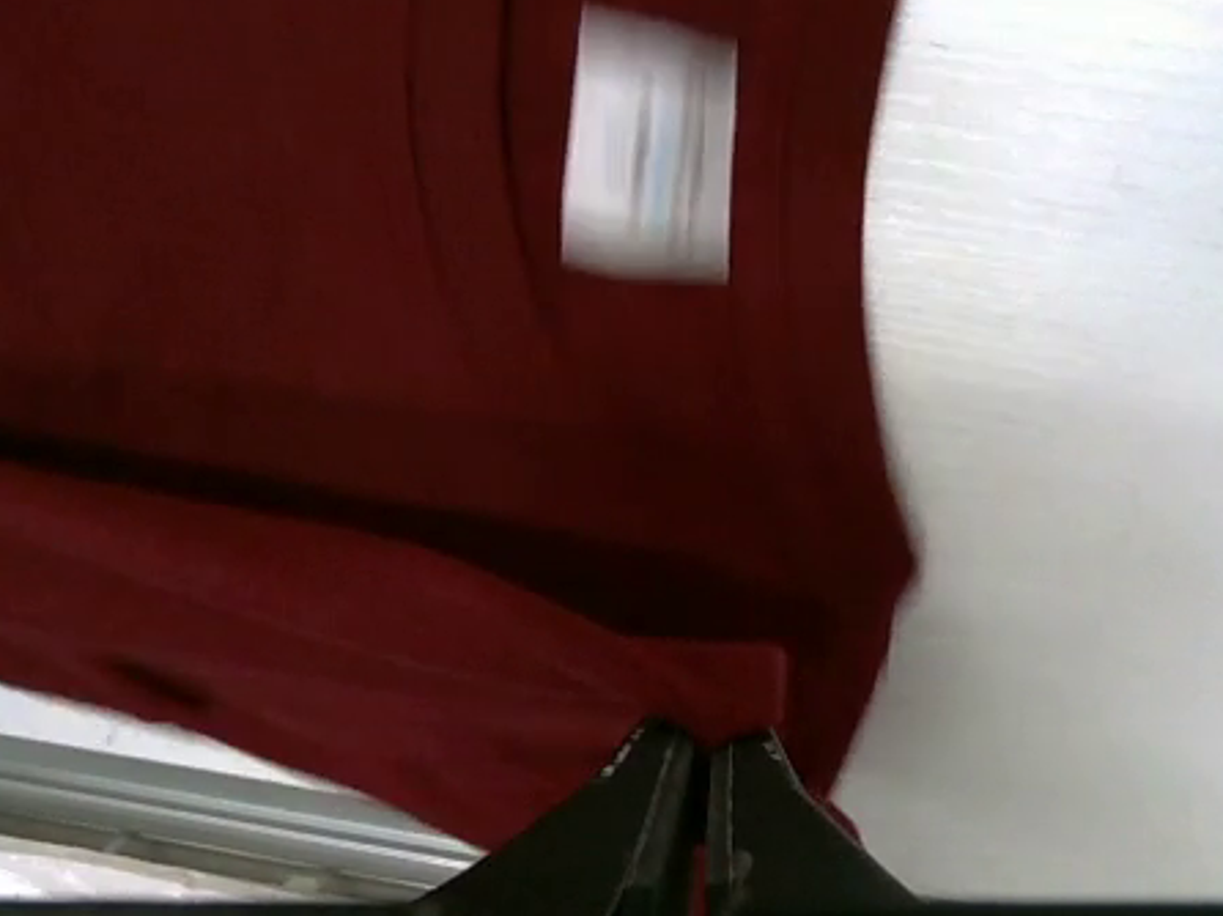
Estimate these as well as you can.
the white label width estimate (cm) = 2.8
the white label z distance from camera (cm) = 18.2
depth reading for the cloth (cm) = 20.1
